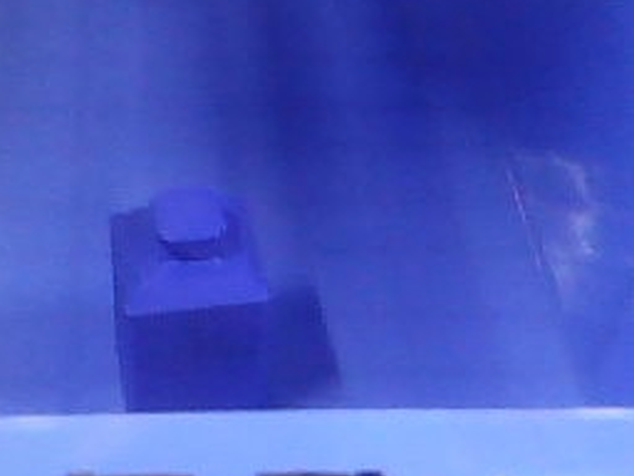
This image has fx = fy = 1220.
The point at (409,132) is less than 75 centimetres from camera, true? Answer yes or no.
yes
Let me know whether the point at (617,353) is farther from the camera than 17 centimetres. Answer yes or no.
yes
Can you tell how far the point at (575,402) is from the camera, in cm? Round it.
44
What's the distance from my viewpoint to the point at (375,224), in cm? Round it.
50
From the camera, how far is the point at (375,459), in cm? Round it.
23
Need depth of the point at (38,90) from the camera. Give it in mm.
538
